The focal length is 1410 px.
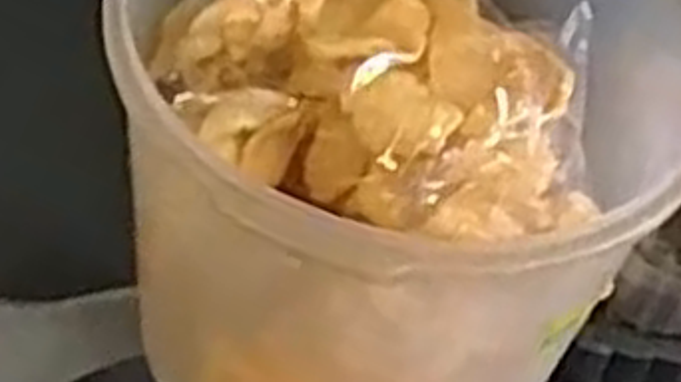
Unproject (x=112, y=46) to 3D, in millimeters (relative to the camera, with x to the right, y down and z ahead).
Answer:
(-107, -68, 656)

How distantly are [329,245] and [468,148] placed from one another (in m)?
0.135

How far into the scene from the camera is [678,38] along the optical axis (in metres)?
0.724

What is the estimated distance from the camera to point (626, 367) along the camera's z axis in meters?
0.870

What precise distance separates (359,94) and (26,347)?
33.5cm

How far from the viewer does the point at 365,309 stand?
0.660 meters

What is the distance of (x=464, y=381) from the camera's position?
720mm

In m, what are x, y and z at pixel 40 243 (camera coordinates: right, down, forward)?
(-0.227, 0.040, 1.058)

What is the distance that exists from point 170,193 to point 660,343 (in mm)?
327

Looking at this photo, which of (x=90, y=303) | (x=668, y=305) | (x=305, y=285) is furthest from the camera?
(x=90, y=303)

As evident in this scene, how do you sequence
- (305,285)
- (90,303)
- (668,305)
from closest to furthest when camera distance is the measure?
(305,285)
(668,305)
(90,303)

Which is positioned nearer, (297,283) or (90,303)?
(297,283)

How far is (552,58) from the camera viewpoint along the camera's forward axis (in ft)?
2.377

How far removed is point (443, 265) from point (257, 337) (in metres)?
0.179

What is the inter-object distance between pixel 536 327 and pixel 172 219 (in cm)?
19.4

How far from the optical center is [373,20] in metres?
0.743

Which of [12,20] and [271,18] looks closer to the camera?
[271,18]

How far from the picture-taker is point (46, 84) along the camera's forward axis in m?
0.998

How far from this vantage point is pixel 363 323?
0.668 meters

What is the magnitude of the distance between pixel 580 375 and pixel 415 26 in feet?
0.820

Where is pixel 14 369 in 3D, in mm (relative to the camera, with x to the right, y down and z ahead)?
(-217, 119, 932)

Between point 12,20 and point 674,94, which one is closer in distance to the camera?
point 674,94

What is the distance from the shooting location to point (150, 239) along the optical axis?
0.770 meters
